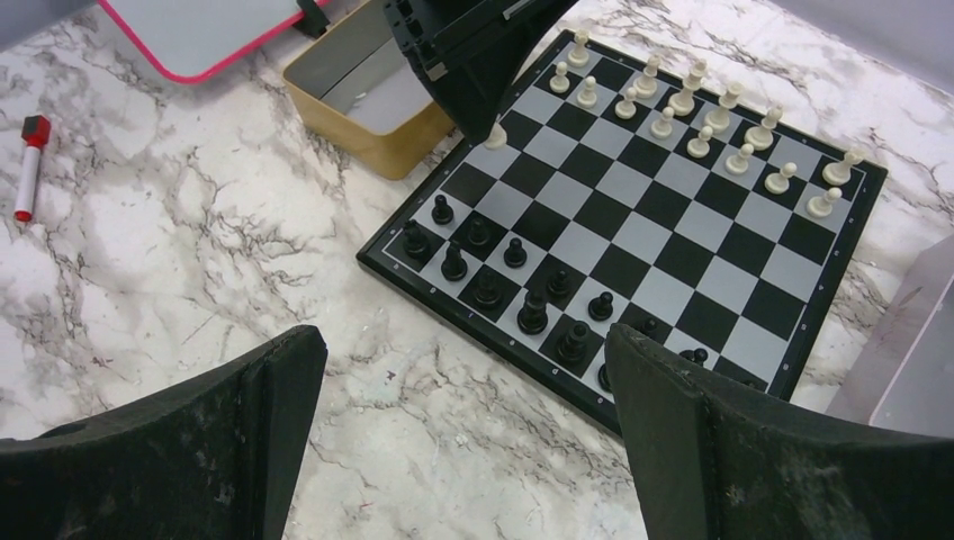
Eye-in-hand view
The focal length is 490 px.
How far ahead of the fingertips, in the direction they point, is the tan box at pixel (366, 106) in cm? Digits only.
30.2
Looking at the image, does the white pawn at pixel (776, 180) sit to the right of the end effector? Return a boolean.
True
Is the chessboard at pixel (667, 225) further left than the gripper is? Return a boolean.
False
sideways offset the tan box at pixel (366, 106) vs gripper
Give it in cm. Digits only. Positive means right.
-9.3
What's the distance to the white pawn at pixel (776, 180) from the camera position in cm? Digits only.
35.2
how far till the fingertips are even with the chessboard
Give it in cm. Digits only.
16.6
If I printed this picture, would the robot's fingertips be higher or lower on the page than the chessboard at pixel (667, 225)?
Lower
